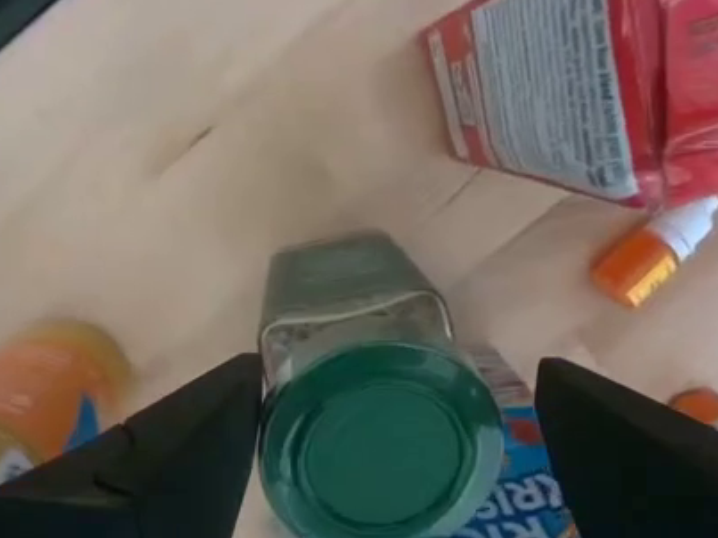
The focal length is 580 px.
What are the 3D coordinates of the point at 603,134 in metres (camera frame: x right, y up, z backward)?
(0.039, 0.021, -0.091)

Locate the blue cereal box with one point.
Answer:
(531,524)

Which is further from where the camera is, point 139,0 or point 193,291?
point 193,291

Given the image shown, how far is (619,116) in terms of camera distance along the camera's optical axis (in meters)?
0.086

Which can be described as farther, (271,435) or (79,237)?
(79,237)

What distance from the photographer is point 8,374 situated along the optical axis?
0.160m

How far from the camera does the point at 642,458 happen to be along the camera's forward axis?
7.3 cm

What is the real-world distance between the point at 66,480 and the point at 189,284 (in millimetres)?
143

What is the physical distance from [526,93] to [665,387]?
0.168 meters

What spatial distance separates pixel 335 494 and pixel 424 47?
146 mm

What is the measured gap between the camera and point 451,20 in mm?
154

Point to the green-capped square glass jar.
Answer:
(378, 421)

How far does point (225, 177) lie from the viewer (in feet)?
0.630

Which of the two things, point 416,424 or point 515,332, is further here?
point 515,332

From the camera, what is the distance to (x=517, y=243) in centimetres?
20.9

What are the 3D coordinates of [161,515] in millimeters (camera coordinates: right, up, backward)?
(-22, -28, -64)

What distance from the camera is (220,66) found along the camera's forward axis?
0.184 metres

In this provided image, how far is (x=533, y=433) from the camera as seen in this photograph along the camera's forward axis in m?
0.159
